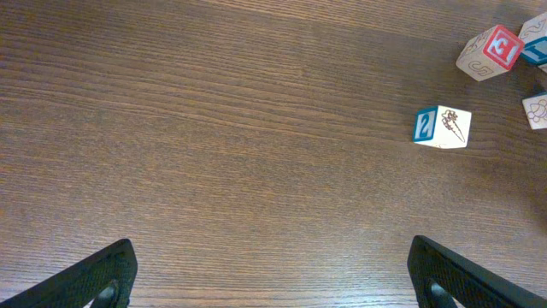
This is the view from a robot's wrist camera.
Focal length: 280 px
Operator: Say the depth of the cube at <441, 127>. Give it in cm. Format: JSON
Robot: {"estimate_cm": 22.8}
Operator: How far is the cube at <441, 127> displaced sideways from the gripper fingers, in cm? Format: JSON Positive means right.
Robot: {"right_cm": 13.9}
